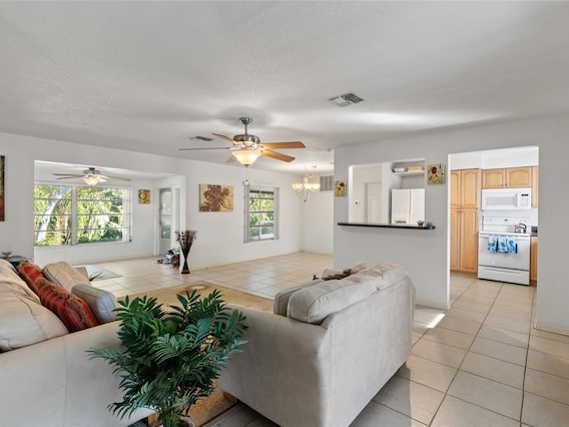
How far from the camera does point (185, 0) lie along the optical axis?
154 cm

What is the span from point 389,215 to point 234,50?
5.64 metres

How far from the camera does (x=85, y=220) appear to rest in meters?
7.76

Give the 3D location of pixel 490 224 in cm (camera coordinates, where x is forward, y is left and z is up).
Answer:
(573, -418, -21)

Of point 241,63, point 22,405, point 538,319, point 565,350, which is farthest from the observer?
point 538,319

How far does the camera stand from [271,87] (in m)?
2.60

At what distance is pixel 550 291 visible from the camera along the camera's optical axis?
328 cm

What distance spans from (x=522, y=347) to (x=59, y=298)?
4.08m

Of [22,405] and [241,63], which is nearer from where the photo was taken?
[22,405]

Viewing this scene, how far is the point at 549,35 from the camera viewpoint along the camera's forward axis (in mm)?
1772

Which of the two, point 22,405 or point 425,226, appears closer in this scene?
point 22,405

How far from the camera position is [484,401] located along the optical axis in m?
2.08

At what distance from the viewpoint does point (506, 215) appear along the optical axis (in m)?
5.56

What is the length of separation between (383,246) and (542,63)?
9.77 ft

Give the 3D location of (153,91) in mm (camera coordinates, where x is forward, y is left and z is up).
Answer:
(2748, 1226, 1144)

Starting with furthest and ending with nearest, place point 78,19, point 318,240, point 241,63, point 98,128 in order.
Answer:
point 318,240
point 98,128
point 241,63
point 78,19

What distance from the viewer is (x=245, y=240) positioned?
7987 millimetres

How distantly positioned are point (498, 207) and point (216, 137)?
5.42 m

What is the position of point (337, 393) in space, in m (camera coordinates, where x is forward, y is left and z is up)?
(1.61, -0.30, -1.01)

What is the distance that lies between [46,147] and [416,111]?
5.41 meters

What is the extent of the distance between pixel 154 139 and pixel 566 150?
550 centimetres

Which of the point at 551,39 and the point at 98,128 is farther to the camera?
the point at 98,128

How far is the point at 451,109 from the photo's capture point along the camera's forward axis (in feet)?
10.2
